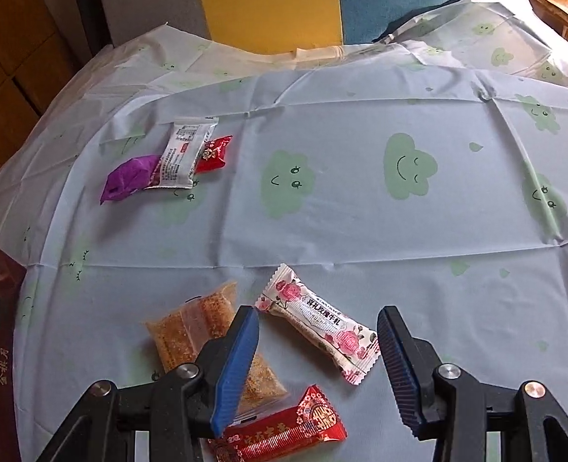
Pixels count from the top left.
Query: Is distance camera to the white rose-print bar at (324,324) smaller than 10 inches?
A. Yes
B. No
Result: A
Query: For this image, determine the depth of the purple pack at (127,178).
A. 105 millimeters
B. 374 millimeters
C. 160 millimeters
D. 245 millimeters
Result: D
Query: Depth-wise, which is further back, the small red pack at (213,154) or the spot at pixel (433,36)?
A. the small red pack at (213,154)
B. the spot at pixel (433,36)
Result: B
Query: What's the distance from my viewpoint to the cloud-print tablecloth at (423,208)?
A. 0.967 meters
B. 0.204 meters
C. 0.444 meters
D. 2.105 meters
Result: B
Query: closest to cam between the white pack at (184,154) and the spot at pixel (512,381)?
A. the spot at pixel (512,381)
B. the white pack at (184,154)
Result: A
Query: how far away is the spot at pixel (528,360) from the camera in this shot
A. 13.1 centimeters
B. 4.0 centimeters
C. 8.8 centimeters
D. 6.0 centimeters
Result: A
